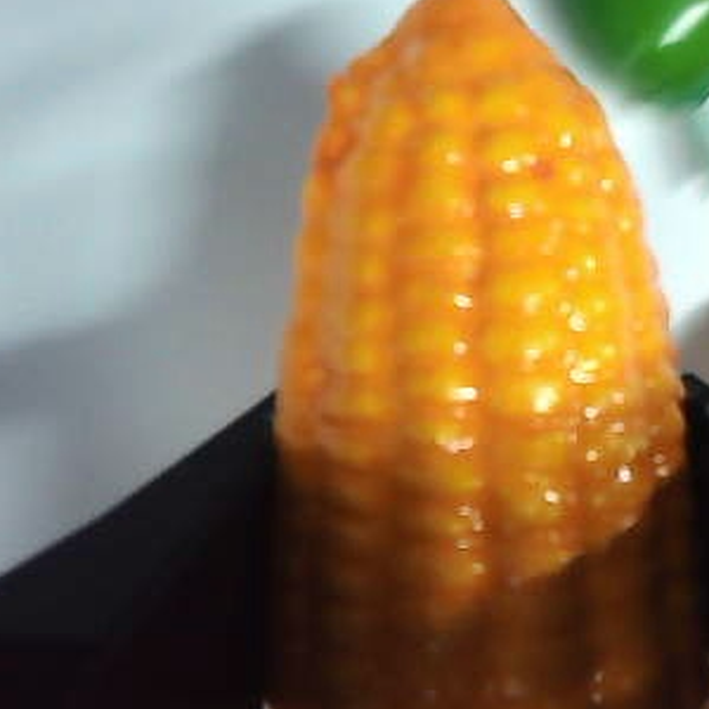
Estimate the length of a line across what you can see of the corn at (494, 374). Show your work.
Physical size ≈ 4.0 cm
Opposite edges: (282, 374), (677, 374)
Apparent size = 677 − 282 = 395 px
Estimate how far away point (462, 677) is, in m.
0.091
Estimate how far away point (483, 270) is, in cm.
10.0
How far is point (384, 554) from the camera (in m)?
0.094
